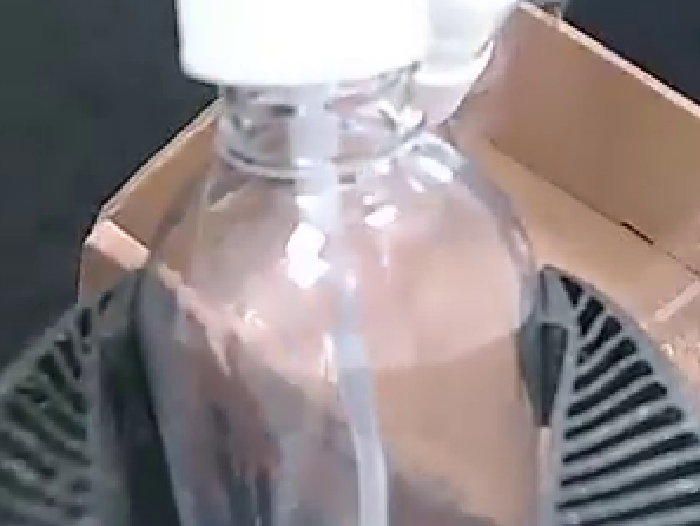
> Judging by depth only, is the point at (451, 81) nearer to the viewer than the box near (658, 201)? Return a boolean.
true
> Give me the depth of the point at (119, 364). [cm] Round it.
12
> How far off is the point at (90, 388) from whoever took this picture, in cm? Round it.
11
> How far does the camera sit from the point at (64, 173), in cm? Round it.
30
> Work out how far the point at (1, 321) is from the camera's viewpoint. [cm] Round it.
27
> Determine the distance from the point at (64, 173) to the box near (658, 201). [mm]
175
